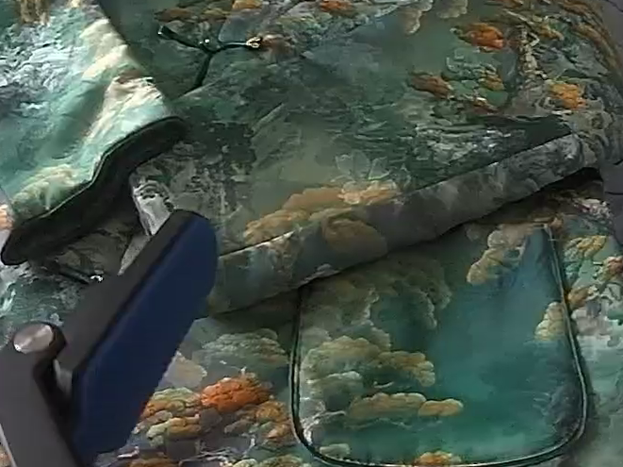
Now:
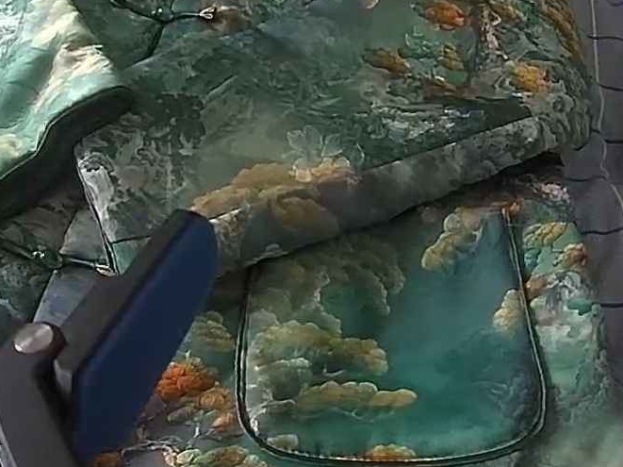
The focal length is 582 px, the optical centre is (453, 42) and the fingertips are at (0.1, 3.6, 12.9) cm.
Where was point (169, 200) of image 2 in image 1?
[222, 225]
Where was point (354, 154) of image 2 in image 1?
[401, 176]
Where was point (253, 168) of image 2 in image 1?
[303, 192]
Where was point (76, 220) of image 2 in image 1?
[133, 245]
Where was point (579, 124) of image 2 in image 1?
[617, 138]
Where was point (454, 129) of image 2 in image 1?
[496, 149]
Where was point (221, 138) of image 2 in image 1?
[272, 164]
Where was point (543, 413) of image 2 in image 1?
[584, 420]
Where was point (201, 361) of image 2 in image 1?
[256, 376]
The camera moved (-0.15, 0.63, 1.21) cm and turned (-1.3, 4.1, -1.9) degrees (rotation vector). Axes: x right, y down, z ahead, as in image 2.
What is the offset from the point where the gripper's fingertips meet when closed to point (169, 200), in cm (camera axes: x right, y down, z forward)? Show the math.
Match in image 1: (222, 225)
Lens distortion: too large to triangulate
Estimated depth: about 24.3 cm
Right of the camera: about -13.4 cm
Down from the camera: about 7.5 cm
Offset = (right, down, depth) - fingertips = (-13.4, 7.5, 24.3) - (0.1, 3.6, 12.9) = (-13.5, 3.9, 11.4) cm
Between the fingers? no
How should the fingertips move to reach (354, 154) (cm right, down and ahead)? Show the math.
Match in image 1: (401, 176)
Lens distortion: small
Corrected for the turn = (401, 176) rotated by (1.3, -4.1, 1.9) degrees = (355, 161)
Disparity in y = 161 - 154 = 7 px, too small to triangulate
Estimated depth: about 29.4 cm
Right of the camera: about -5.1 cm
Down from the camera: about 5.8 cm
Offset = (right, down, depth) - fingertips = (-5.1, 5.8, 29.4) - (0.1, 3.6, 12.9) = (-5.2, 2.2, 16.5) cm
Between the fingers? no
